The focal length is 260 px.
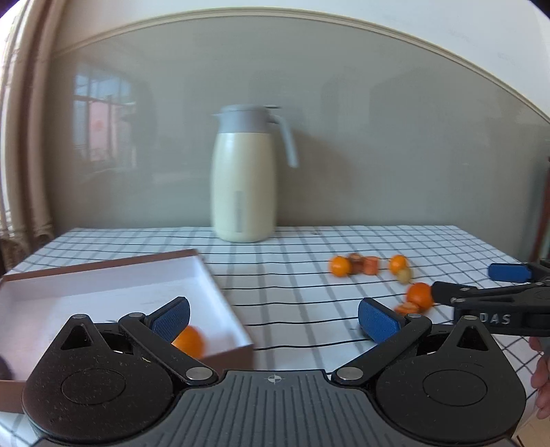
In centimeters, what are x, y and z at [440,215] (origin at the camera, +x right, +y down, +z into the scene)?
(51.6, -7.0, 68.6)

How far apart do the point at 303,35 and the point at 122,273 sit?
0.649 meters

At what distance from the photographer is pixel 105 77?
1.545ft

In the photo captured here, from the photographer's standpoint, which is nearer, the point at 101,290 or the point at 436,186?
the point at 101,290

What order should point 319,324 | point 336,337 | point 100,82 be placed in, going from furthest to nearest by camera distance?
point 100,82 → point 319,324 → point 336,337

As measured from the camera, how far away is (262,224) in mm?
517

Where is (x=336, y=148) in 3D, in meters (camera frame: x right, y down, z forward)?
(0.150, -0.222, 0.599)

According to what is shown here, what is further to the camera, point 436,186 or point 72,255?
point 436,186

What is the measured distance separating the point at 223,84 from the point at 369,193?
45.9 cm

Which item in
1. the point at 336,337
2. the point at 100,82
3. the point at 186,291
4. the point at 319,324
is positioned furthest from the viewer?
the point at 100,82

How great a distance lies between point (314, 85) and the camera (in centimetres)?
54.4

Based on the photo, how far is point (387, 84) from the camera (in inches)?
21.69

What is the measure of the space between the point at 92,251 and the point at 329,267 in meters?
0.470

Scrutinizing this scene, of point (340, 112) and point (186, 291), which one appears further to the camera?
point (340, 112)

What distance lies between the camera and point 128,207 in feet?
1.941

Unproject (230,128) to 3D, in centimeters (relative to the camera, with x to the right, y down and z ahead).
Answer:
(-8.7, -20.9, 45.8)

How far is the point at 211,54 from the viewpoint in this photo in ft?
1.622

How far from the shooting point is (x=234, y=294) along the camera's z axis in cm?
34.2

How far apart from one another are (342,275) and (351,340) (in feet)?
0.470

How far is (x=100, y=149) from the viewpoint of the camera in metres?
0.534

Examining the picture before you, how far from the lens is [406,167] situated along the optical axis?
629mm

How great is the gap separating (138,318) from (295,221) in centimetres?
57.2

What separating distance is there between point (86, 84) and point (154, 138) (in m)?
0.295
